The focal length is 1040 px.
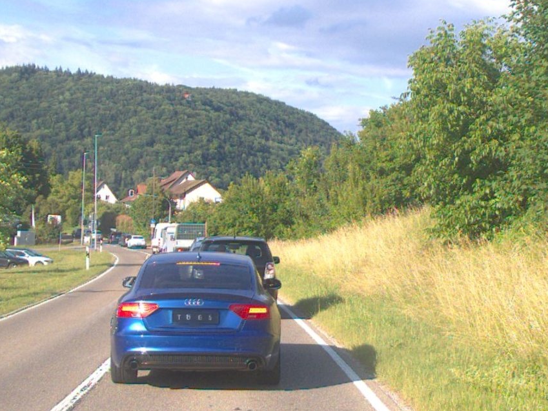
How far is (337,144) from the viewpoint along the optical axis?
57.9 meters

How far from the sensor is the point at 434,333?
16424mm

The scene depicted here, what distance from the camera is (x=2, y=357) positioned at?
1344cm

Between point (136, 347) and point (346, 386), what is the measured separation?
2.39 m

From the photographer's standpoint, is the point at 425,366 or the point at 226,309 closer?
the point at 226,309

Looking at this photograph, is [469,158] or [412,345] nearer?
[412,345]

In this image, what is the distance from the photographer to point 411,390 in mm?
10350

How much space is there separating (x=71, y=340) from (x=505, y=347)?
6.67 meters

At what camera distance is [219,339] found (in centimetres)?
1025

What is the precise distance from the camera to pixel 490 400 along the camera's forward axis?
362 inches

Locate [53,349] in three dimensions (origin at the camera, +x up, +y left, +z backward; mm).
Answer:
(-1923, 3088, -14637)

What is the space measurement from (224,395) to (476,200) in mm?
18860

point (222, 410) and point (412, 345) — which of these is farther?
point (412, 345)

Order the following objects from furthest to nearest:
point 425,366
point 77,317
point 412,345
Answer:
point 77,317 > point 412,345 > point 425,366

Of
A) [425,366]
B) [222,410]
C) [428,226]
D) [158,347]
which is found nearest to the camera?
[222,410]

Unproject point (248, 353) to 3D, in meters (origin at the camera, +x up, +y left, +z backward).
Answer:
(-1.40, 0.25, -10.27)

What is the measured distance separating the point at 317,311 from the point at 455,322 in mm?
5613

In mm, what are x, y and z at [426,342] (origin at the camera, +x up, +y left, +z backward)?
(-1776, -2071, -14081)

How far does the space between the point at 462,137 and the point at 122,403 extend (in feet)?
64.6

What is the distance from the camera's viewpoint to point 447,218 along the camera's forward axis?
28.9 m

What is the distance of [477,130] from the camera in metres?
27.1

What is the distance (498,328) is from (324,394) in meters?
4.36

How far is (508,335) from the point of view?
13317 mm
